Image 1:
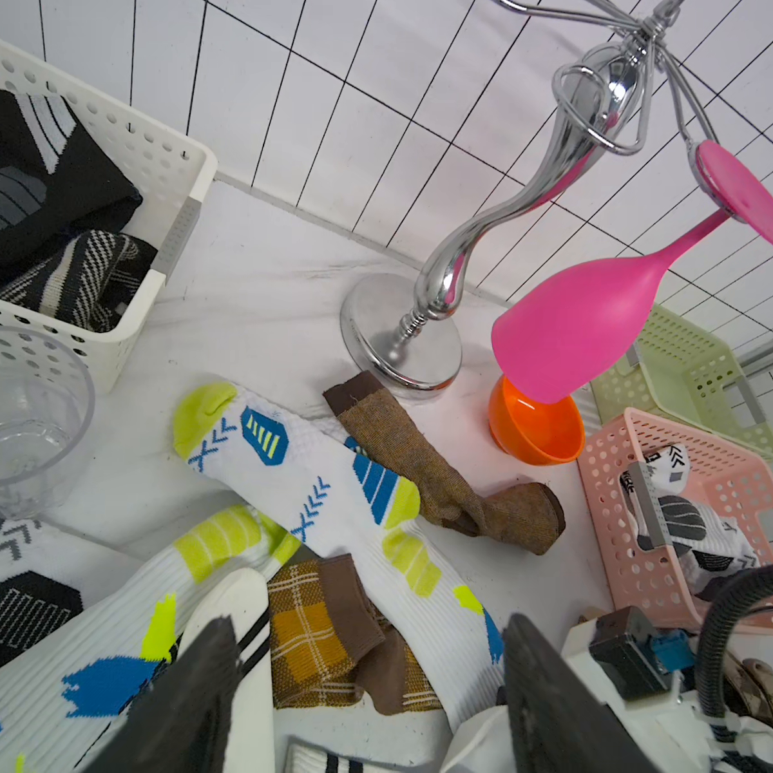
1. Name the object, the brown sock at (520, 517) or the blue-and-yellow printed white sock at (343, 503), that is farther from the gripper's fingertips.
brown sock
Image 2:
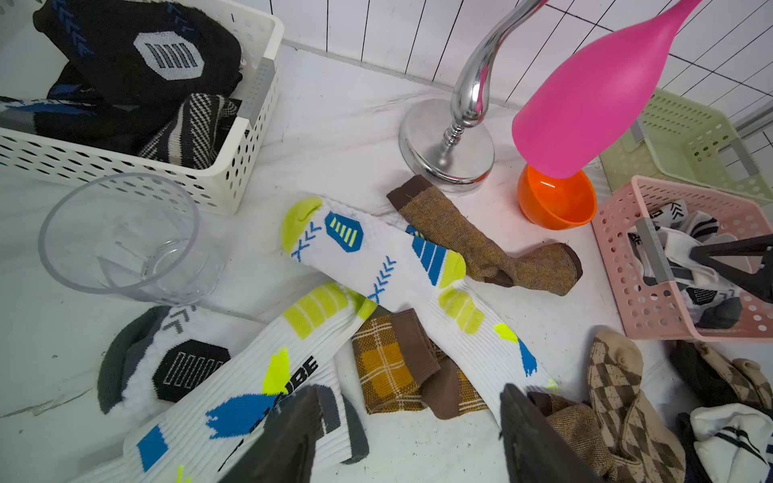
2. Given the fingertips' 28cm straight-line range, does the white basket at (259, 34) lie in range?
no
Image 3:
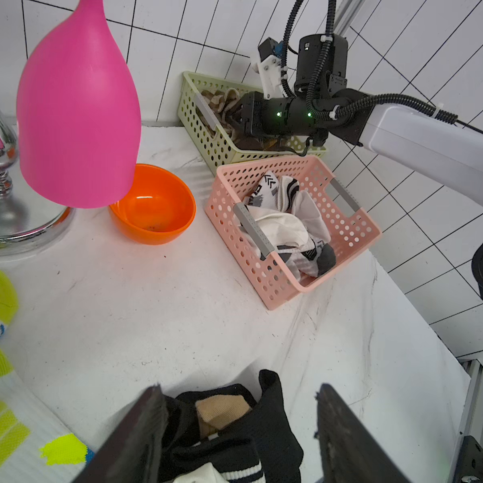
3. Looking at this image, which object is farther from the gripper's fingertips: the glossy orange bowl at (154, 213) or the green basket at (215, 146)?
green basket
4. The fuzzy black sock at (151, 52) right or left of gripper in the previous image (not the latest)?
left
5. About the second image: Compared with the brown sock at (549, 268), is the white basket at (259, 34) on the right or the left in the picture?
left
